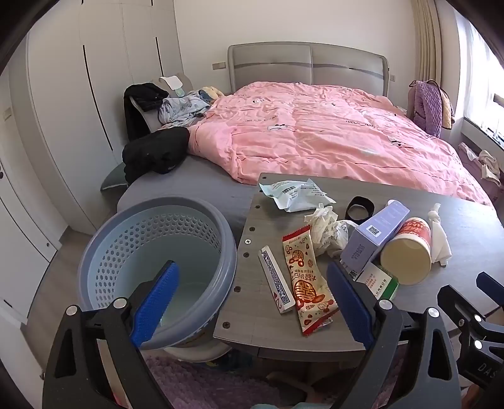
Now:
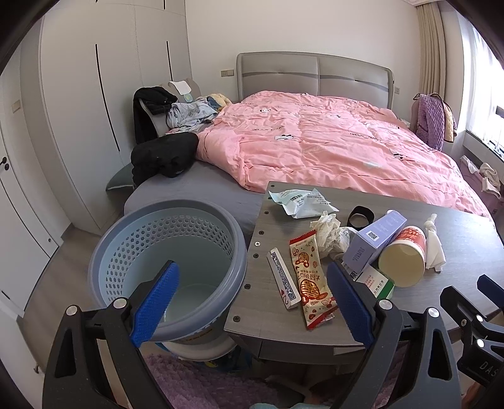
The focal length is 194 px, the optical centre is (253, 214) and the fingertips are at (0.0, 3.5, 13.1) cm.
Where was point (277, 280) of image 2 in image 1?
[269, 281]
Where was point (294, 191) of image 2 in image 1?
[287, 182]
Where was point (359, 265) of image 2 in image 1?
[359, 263]
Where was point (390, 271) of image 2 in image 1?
[394, 268]
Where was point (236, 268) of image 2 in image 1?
[224, 269]
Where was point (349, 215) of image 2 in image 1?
[347, 207]
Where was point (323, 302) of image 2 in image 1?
[320, 306]
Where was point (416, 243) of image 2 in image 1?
[421, 237]
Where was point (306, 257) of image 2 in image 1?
[300, 256]
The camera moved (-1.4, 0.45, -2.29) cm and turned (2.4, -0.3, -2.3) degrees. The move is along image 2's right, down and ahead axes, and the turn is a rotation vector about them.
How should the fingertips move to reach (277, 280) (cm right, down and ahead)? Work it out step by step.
In image 1: (269, 281)
Lens distortion: small
Without the rotation = (269, 281) rotated by (-2.4, 0.3, 2.3) degrees = (267, 291)
Disparity in y = 291 − 280 = 11 px
Pixels from centre = 291 − 214 = 77 px
Depth = (focal length × move down − pixels from centre × move ahead) ÷ disparity = (194 × 0.45 − 77 × (-2.29)) ÷ 11 = (87.3 − (-176.33)) ÷ 11 = 263.63 ÷ 11 = 24.0 cm
Right of the camera ≈ 3.1 cm
Down from the camera ≈ 8.4 cm
Offset = (right, down, depth) − fingertips = (3.1, 8.4, 24.0) − (0.0, 3.5, 13.1) = (3.1, 4.9, 10.9) cm
Would the fingertips close on that exact spot? no
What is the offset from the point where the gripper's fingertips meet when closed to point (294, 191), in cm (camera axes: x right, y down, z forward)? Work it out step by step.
In image 1: (287, 182)
Lens distortion: small
Without the rotation = (287, 182) rotated by (-2.4, 0.3, 2.3) degrees = (289, 192)
Disparity in x = 289 − 294 = -5 px, too small to triangulate
Estimated depth ≈ 33.1 cm
Right of the camera ≈ 7.3 cm
Down from the camera ≈ -4.1 cm
Offset = (right, down, depth) − fingertips = (7.3, -4.1, 33.1) − (0.0, 3.5, 13.1) = (7.3, -7.6, 20.0) cm
Would the fingertips close on that exact spot? no
